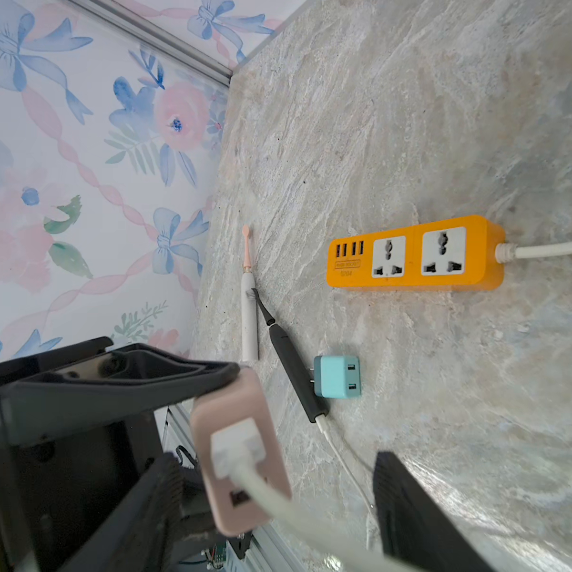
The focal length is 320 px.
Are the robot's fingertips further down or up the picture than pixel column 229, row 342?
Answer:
In the picture, the robot's fingertips appear further down.
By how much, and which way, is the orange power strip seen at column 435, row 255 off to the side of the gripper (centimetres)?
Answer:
12.2 cm right.
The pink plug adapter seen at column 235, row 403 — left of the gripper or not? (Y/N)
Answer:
Y.
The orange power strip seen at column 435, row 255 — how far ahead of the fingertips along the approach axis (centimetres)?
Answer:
Approx. 17.8 cm.
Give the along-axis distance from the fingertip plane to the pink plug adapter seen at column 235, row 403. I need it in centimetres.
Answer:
About 1.6 cm, forward only.
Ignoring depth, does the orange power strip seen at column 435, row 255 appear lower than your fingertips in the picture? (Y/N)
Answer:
N.
